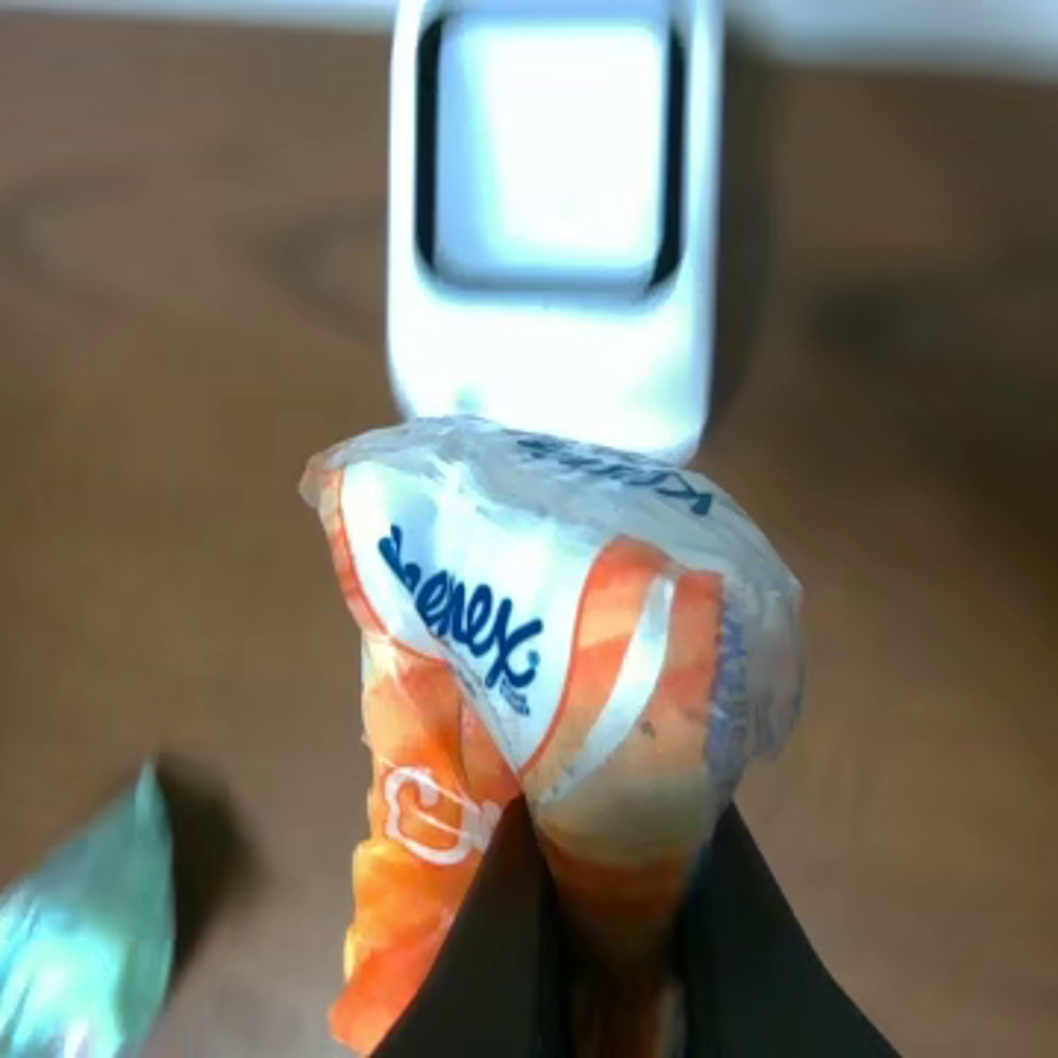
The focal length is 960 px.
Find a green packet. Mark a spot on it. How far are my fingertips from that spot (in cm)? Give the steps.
Where the fingertips would meet: at (594, 875), depth ~ 9.5 cm
Green packet: at (54, 988), depth ~ 23.7 cm
Forward = object depth - fingertip depth = 23.7 - 9.5 = 14.2 cm
Right of the fingertips ~ -13.6 cm
Down from the fingertips ~ 8.2 cm
Straight-line distance = sqrt(forward**2 + right**2 + down**2) = sqrt(14.2**2 + (-13.6)**2 + 8.2**2) = 21.3 cm
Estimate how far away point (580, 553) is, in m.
0.075
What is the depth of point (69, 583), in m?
0.314
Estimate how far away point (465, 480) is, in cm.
8.6
